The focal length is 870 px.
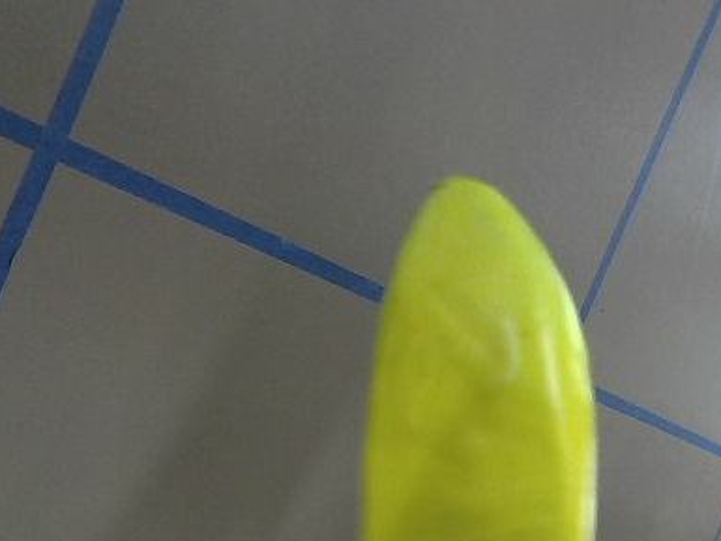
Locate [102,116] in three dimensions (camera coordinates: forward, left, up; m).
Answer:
(0.356, 0.104, 0.061)

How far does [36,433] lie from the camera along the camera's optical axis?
36.9cm

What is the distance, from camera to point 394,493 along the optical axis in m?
0.140

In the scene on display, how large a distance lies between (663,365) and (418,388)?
2.047 feet

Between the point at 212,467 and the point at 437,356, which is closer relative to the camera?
the point at 437,356

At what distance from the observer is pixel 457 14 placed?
0.467 m

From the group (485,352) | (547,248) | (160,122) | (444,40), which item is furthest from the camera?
(547,248)

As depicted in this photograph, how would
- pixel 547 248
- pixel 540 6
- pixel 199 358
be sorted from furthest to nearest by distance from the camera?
pixel 547 248 → pixel 540 6 → pixel 199 358

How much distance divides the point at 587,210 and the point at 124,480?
0.349 metres

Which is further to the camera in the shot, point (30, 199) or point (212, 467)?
point (212, 467)

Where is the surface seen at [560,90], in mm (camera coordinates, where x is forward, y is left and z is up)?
(537, -123, 110)

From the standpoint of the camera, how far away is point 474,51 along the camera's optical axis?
482mm

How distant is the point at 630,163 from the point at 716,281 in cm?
19.1

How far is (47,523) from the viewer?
0.383 metres

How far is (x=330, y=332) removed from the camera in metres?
0.464

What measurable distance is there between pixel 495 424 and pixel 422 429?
0.48 inches

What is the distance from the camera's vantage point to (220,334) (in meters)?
0.418

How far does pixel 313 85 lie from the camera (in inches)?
16.47

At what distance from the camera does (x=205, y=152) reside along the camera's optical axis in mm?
389

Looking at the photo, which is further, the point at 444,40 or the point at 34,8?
the point at 444,40

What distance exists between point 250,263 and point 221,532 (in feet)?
0.474

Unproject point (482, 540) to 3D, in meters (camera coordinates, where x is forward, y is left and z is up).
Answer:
(0.134, -0.019, -0.042)

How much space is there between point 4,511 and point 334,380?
0.178 metres
